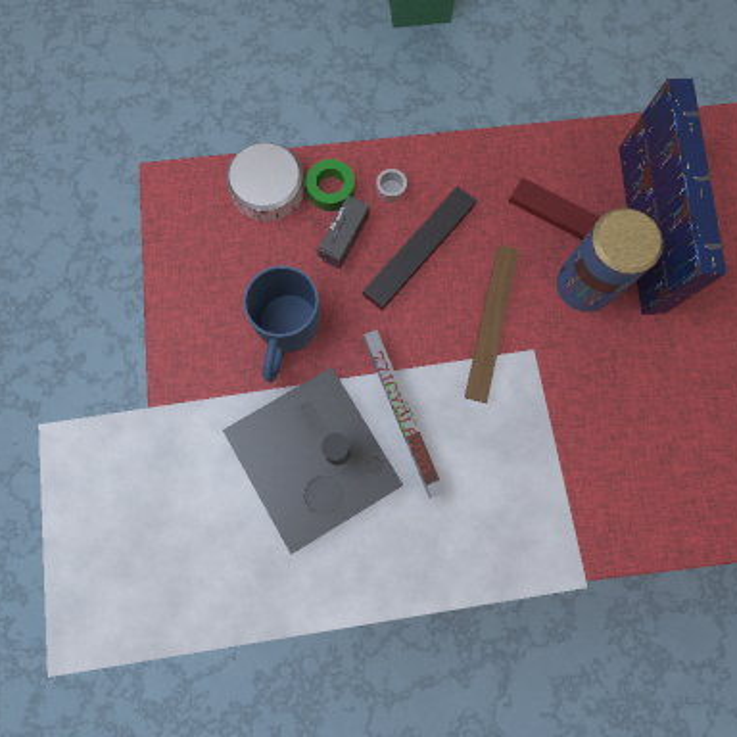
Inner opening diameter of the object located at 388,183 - 2.7 cm
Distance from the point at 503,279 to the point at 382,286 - 13.6 cm
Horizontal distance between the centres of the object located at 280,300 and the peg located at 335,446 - 15.4 cm
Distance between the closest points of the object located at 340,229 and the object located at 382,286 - 3.9 cm
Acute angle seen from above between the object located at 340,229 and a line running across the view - 63°
